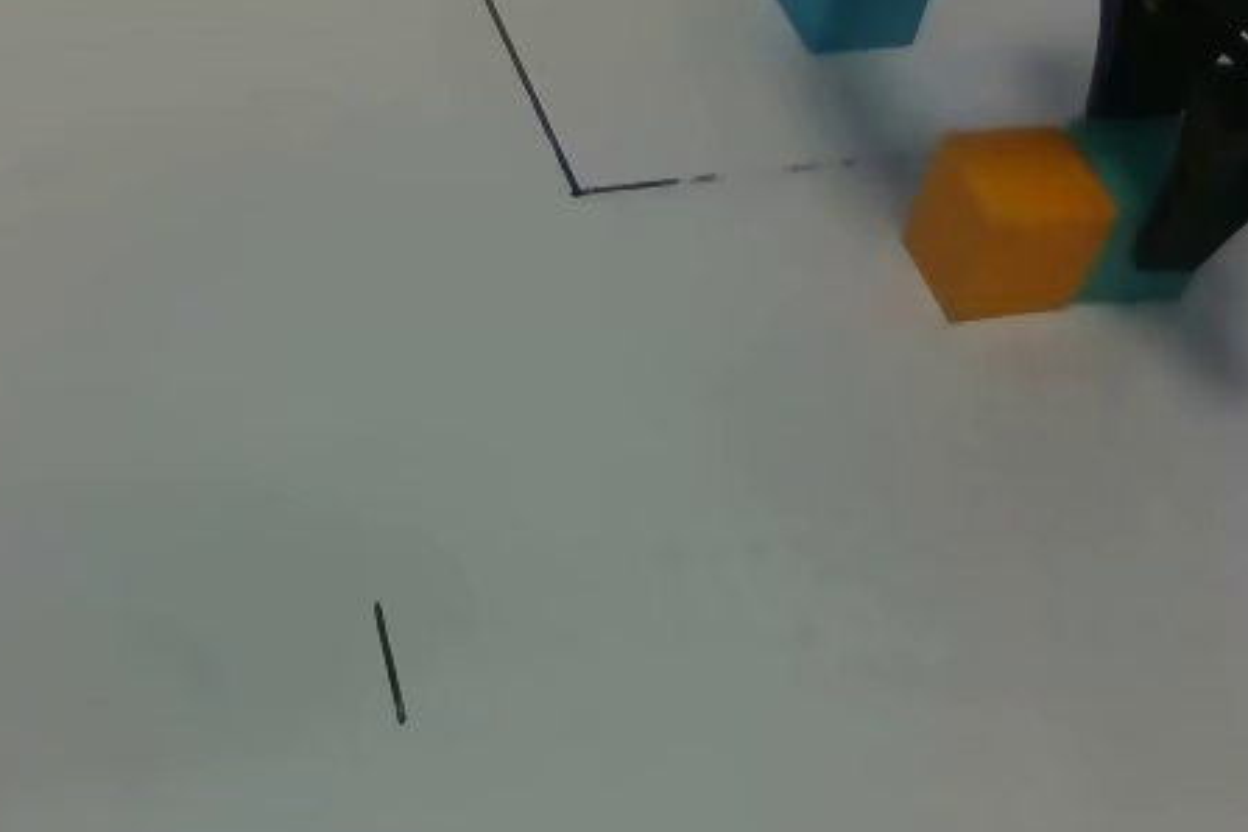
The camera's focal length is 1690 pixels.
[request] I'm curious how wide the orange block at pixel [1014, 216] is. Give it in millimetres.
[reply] ~61 millimetres
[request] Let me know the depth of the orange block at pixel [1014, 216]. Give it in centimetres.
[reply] ~49.6 centimetres
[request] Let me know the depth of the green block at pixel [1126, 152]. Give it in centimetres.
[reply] ~50.9 centimetres
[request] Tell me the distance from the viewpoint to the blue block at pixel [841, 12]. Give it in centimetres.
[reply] ~57.9 centimetres
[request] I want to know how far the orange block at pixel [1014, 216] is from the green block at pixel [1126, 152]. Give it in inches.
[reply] ~1.8 inches
